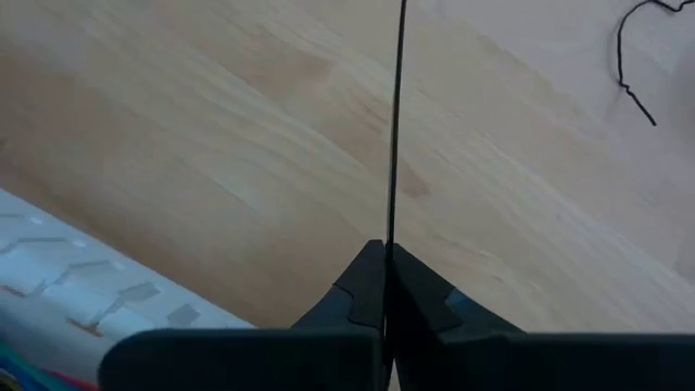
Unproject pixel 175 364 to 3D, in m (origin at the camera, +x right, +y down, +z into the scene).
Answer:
(-0.018, 0.017, 0.037)

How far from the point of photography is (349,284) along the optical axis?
7.6 cm

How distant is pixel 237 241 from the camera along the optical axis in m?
0.151

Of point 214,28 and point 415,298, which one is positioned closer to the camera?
point 415,298

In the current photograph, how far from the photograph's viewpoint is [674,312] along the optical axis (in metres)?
0.166

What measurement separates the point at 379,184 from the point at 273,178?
0.047 m

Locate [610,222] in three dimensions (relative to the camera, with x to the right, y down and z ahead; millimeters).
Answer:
(124, 12, 168)

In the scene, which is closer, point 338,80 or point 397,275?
point 397,275

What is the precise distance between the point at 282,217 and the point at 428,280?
0.292 feet

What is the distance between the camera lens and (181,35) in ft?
0.521

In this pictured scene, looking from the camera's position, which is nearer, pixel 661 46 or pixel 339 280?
pixel 339 280

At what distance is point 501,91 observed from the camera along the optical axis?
0.170m

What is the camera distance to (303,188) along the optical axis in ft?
0.513

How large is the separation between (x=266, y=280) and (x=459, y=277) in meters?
0.085

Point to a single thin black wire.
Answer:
(395, 129)

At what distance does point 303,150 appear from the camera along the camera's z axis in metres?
0.158

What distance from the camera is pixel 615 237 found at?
168 mm

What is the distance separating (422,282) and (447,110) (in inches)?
4.39
